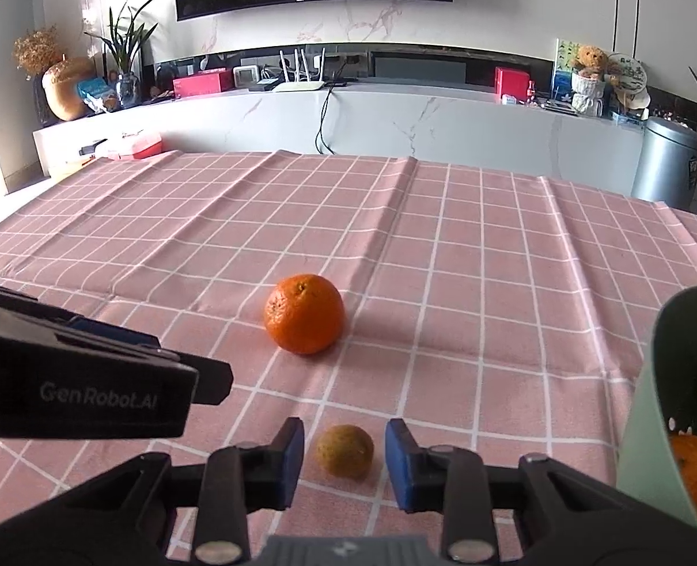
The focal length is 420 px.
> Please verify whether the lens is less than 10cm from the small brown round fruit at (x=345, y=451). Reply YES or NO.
NO
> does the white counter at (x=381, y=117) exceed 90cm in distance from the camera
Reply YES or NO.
YES
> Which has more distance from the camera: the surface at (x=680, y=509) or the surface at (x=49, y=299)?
the surface at (x=49, y=299)
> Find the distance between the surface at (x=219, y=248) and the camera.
35.3cm
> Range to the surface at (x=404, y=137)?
160.7cm
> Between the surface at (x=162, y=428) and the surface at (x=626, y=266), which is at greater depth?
the surface at (x=626, y=266)
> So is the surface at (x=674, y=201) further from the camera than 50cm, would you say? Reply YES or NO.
YES
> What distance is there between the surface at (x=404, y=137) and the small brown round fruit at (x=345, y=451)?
159.0cm
